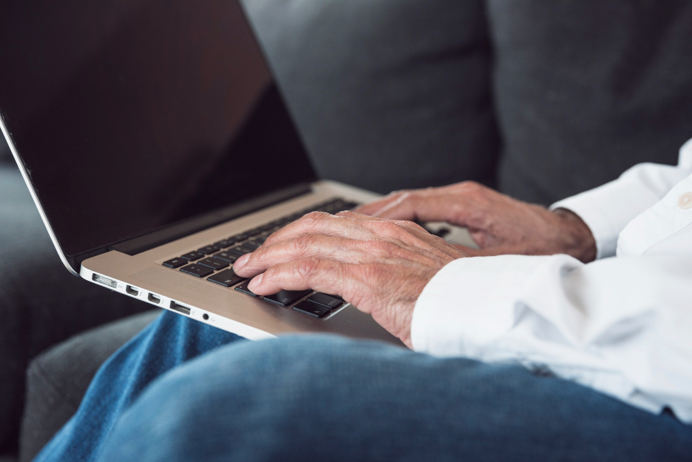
what is distance of the laptop hinge to the camera
Give it in mm. 446
Compute the norm of the vector from the spot at pixel (234, 184) to the laptop hinge at (194, 225). Give it in mm. 60
closest to cam between the spot at pixel (108, 73) and the spot at pixel (234, 184)? spot at pixel (108, 73)
In terms of distance to the camera, which is greater: the spot at pixel (63, 355) or the spot at pixel (551, 138)? spot at pixel (551, 138)
